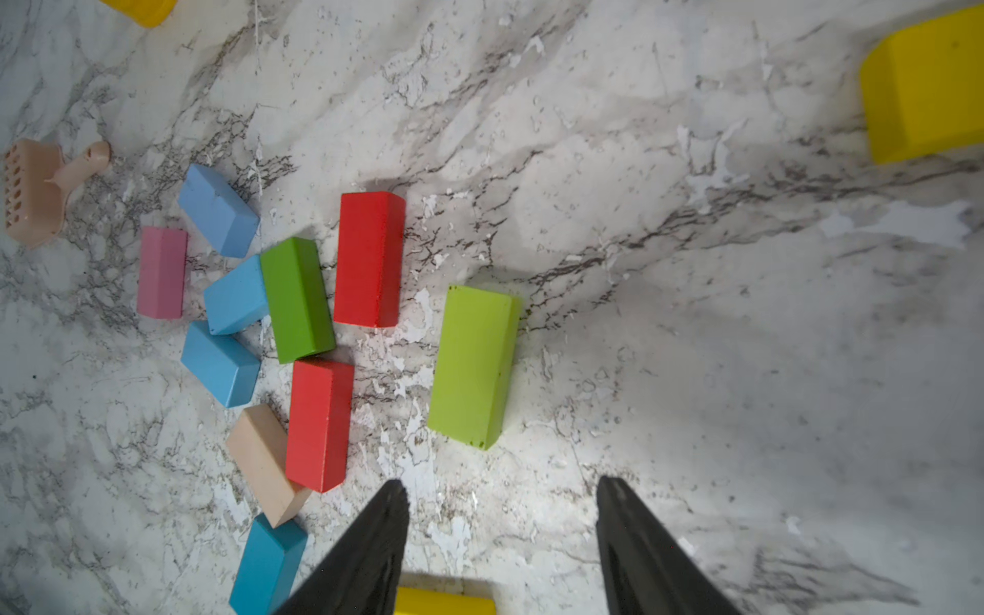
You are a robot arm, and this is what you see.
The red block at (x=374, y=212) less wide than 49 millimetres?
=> Yes
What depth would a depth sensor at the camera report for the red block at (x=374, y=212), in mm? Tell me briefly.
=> Approximately 164 millimetres.
